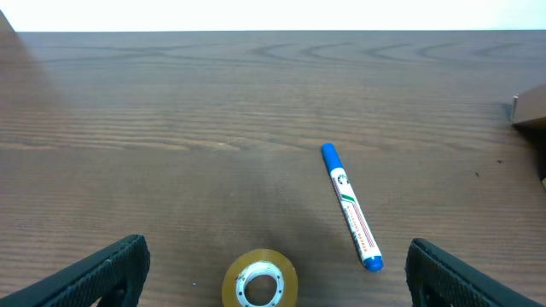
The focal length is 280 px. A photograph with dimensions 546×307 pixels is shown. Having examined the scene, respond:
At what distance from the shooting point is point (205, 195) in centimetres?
28.1

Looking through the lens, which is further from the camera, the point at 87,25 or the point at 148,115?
the point at 87,25

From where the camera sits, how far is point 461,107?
0.375 m

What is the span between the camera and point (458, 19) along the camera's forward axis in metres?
0.545

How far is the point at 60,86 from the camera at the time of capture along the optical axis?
430mm

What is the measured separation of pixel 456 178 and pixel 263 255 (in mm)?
221

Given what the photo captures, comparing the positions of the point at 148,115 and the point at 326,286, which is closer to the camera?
the point at 326,286

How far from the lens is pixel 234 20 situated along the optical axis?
0.554 meters

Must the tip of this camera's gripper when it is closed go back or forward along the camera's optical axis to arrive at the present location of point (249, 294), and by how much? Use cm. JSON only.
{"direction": "forward", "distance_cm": 11.7}

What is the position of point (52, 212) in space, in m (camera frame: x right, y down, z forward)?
(-0.219, 0.057, 0.269)

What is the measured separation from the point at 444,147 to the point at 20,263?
0.438m

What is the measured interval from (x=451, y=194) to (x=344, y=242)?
0.128m

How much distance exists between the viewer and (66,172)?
30.5 centimetres

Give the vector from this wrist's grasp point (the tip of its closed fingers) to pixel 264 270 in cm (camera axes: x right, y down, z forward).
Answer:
(-0.8, 5.7, 12.0)

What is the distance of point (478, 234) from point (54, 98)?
0.558 metres

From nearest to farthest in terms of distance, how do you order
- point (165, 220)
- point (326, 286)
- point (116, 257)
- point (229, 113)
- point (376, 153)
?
point (116, 257) → point (326, 286) → point (165, 220) → point (376, 153) → point (229, 113)

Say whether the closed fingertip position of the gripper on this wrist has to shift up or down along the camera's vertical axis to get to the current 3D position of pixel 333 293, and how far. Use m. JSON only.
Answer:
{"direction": "down", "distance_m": 0.075}

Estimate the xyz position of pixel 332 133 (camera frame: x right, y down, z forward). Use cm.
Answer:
(7.1, -2.6, 34.4)

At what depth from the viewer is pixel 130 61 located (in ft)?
1.580

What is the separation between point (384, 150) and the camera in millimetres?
321

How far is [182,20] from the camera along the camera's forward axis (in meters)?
0.556

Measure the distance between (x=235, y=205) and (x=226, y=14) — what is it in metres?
0.431

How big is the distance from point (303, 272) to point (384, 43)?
0.453 m

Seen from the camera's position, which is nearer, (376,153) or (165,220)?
(165,220)

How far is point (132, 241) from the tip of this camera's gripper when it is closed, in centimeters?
4.5

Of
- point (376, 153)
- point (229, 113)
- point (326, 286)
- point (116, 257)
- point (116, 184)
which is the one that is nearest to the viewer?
point (116, 257)

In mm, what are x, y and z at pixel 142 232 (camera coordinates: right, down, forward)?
(-122, 72, 253)
